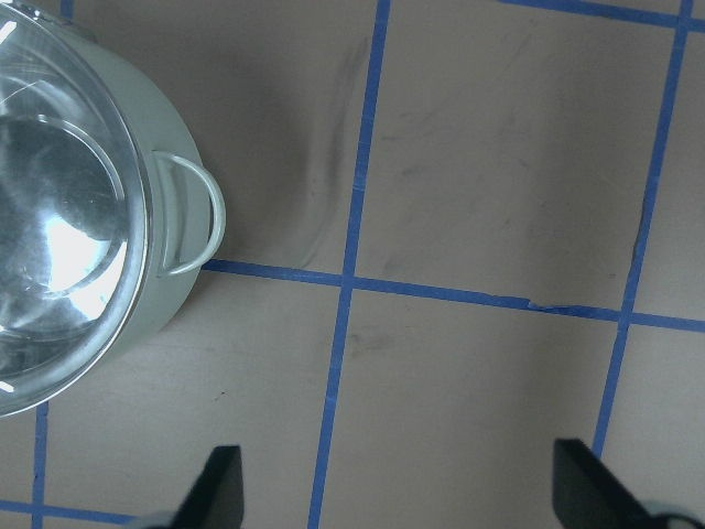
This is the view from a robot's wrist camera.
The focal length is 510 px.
the lid up/down from approach axis (gripper frame) = up by 9.0 centimeters
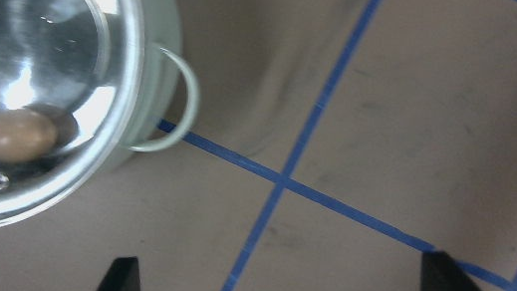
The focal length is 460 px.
the brown egg up/down from approach axis (gripper frame) = up by 1.2 centimeters
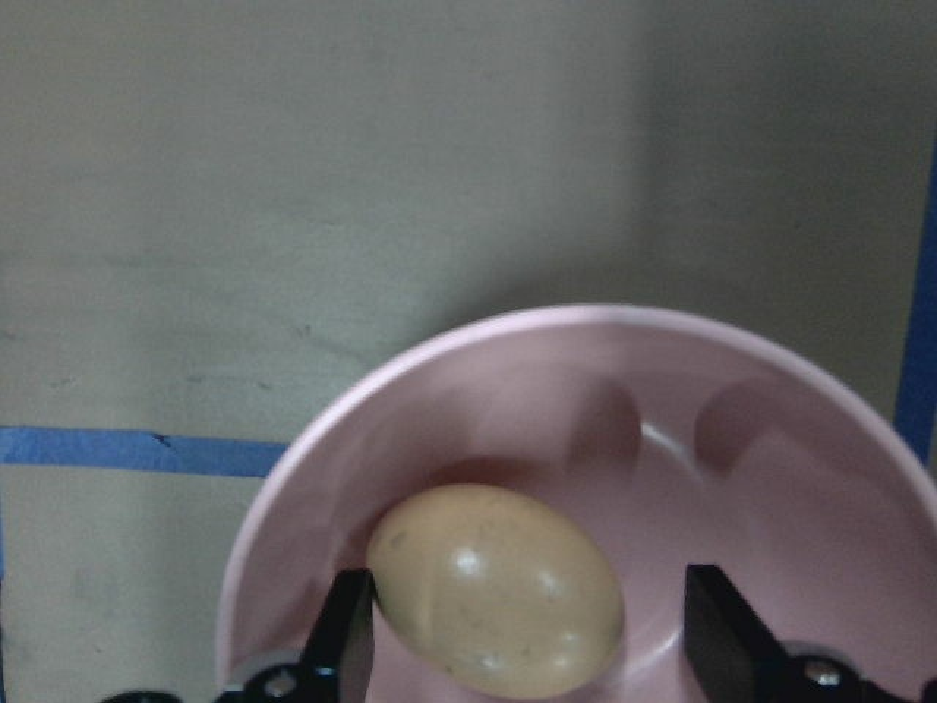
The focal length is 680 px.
the pink bowl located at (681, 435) up/down from approach axis (gripper frame) = up by 3.8 centimeters
